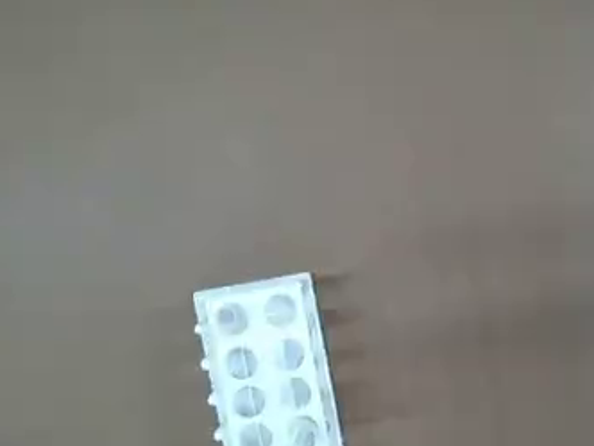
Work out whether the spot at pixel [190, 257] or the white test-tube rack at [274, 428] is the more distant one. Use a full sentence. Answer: Comparing how far the spot at pixel [190, 257] and the white test-tube rack at [274, 428] are from the camera, the farther is the spot at pixel [190, 257].
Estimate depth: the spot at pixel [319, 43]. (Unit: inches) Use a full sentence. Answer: The scene depth at the spot at pixel [319, 43] is 23.2 inches.
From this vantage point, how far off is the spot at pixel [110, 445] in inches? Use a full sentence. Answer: The camera is separated from the spot at pixel [110, 445] by 24.1 inches.
